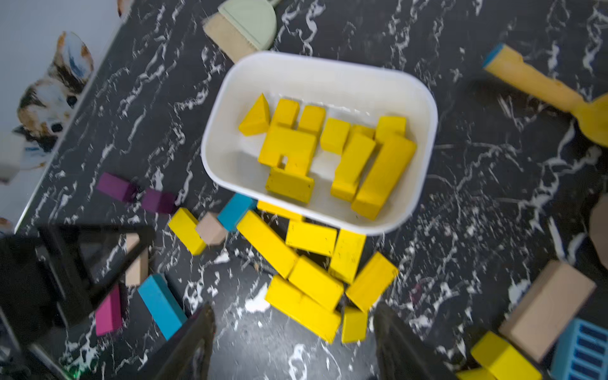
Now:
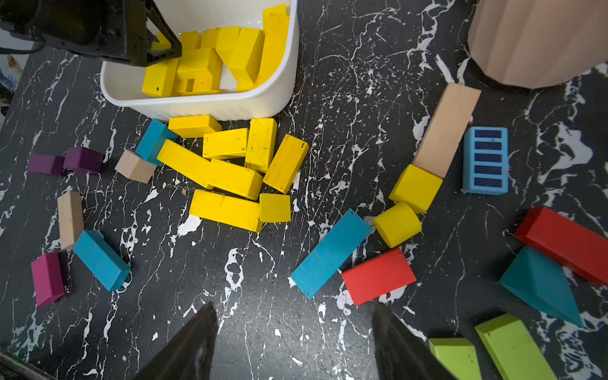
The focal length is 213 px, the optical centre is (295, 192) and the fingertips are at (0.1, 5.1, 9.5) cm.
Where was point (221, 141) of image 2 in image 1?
[307, 235]
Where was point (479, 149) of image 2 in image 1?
[581, 346]
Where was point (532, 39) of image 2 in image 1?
out of view
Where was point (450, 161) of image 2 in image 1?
[546, 346]
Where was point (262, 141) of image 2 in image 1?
[351, 251]
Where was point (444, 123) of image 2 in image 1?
[550, 305]
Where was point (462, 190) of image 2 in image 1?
[550, 375]
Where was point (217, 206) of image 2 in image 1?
[294, 303]
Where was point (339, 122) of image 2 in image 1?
[432, 252]
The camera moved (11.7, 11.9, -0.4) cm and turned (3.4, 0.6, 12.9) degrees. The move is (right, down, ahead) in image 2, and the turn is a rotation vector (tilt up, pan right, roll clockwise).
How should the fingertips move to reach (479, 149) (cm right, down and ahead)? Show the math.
In image 1: (581, 346)
Lens distortion: small, but non-square pixels can throw off triangulation
Depth by eye ≈ 19.7 cm
Right of the camera ≈ 17.1 cm
Down from the camera ≈ -3.7 cm
From the fingertips = (right, down, depth) − fingertips = (17.1, -3.7, 19.7) − (0.1, 5.1, 9.5) = (17.0, -8.8, 10.2) cm
Between the fingers? no
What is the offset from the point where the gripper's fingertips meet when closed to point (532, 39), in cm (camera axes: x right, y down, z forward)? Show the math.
In image 1: out of view, so can't triangulate
Depth by eye ≈ 16.3 cm
Right of the camera ≈ 18.2 cm
Down from the camera ≈ -11.0 cm
From the fingertips = (right, down, depth) − fingertips = (18.2, -11.0, 16.3) − (0.1, 5.1, 9.5) = (18.1, -16.1, 6.8) cm
Between the fingers? no
